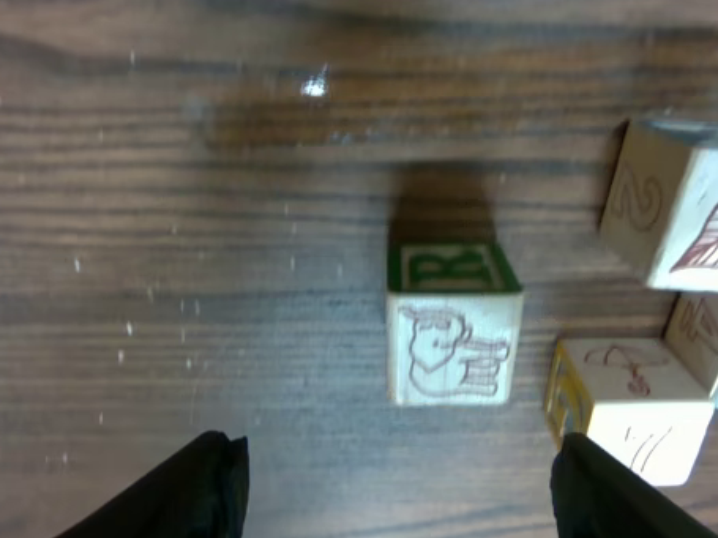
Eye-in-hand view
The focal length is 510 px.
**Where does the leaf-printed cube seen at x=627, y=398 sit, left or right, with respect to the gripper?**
I'd say right.

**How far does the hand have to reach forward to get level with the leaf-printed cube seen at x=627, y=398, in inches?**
Approx. 1.2 in.

